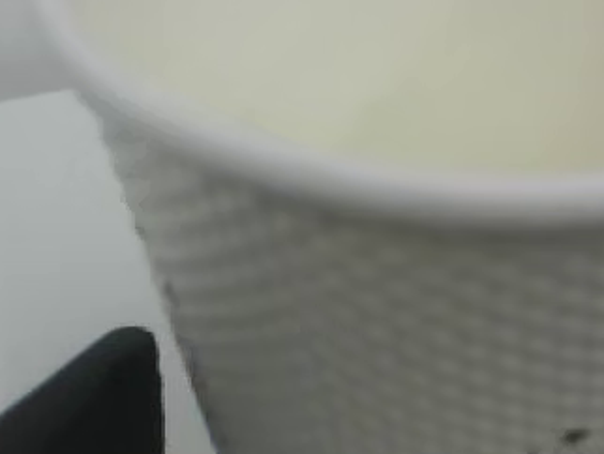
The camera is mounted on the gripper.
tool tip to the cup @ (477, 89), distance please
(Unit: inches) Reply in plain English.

The separation between the fingertips and the cup @ (477, 89) measures 2.1 inches.

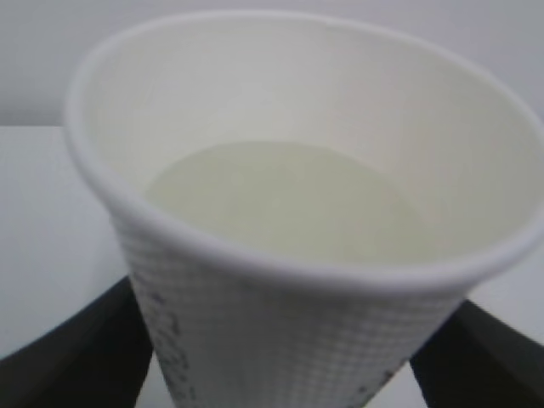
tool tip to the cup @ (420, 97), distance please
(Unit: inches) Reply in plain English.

The separation between the fingertips and the cup @ (420, 97) measures 2.9 inches.

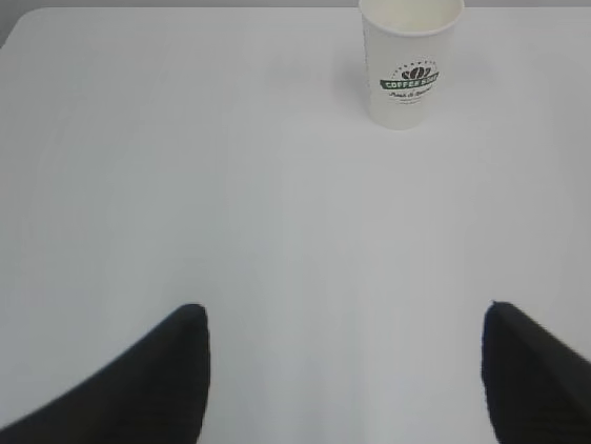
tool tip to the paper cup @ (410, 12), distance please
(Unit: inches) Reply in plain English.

The separation between the fingertips and the paper cup @ (410, 12) measures 17.3 inches.

